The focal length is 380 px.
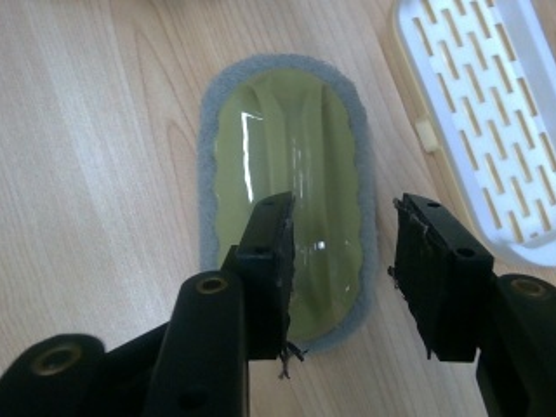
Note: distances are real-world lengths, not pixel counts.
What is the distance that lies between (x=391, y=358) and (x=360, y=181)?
0.305ft

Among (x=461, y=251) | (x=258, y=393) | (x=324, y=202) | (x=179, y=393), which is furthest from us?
(x=258, y=393)

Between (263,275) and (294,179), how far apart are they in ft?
0.256

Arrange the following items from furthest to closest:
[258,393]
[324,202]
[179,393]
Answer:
[258,393], [324,202], [179,393]

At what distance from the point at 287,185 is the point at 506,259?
11.7 cm

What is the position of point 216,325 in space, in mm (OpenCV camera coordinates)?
(-10, 19, 62)

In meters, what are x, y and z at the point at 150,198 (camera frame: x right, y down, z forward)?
(-0.061, -0.005, 0.187)

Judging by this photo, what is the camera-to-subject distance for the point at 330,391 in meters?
0.185

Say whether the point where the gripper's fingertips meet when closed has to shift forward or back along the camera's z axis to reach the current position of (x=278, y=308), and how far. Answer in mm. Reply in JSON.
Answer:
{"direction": "back", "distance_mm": 32}

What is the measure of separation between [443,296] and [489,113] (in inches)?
6.04

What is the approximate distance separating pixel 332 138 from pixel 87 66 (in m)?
0.125

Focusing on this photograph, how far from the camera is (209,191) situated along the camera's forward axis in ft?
0.552

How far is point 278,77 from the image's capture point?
0.154 m

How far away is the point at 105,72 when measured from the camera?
191mm

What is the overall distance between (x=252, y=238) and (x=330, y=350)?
0.415 feet

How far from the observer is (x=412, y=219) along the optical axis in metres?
0.091

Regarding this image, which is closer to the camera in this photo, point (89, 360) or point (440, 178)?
point (89, 360)

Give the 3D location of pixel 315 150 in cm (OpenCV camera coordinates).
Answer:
(1.5, -2.3, 15.0)

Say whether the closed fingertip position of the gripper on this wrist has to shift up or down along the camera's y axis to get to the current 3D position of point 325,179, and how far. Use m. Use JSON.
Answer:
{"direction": "up", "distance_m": 0.018}

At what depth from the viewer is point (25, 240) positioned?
0.595 ft

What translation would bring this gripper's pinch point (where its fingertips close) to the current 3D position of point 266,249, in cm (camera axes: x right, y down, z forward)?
(-2.0, 0.2, -3.3)

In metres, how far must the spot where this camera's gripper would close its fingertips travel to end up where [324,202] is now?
0.045

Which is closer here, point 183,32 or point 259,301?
point 259,301

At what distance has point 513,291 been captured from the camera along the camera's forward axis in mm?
66

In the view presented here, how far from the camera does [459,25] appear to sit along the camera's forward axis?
19.1 centimetres

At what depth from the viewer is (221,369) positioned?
0.175 feet

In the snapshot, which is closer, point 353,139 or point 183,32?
point 353,139
